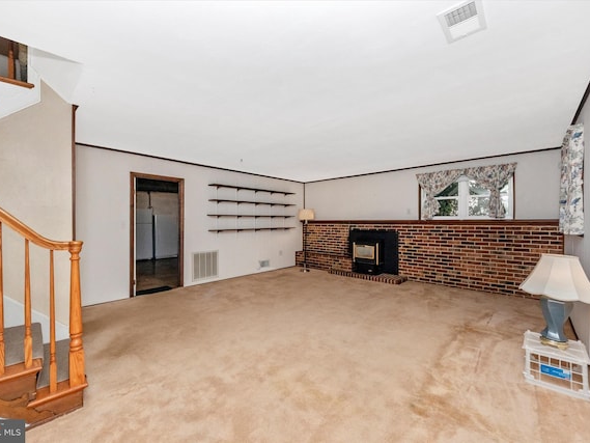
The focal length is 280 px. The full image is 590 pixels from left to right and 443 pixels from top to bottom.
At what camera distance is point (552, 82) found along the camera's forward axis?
2.37 m

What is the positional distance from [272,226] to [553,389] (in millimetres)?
5446

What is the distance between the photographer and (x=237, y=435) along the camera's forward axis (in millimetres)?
1551

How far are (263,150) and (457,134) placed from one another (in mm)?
2704

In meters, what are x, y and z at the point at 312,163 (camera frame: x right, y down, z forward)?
(0.33, -1.12, 5.36)

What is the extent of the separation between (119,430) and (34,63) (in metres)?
2.69

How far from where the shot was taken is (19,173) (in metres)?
2.25

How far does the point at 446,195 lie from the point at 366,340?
13.0ft

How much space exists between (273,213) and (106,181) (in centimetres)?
364

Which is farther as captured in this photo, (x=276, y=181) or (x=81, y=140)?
(x=276, y=181)

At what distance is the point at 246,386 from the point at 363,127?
2.94m

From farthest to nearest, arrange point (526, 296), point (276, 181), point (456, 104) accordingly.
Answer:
point (276, 181) > point (526, 296) > point (456, 104)

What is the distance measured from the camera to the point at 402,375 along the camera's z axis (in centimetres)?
220

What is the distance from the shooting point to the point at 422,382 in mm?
2112

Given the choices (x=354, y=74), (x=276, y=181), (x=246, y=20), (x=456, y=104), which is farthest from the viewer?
(x=276, y=181)

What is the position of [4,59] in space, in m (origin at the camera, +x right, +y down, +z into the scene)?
(-3.03, -1.69, 2.78)

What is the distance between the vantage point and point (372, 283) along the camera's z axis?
5.38m

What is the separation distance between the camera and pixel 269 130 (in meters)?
3.40

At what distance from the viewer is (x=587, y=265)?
8.32ft

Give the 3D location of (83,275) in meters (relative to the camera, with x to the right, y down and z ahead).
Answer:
(-3.02, 0.77, 3.84)

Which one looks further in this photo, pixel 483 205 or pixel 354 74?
pixel 483 205

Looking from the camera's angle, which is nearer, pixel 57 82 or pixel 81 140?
pixel 57 82

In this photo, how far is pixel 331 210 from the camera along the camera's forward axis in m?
7.29
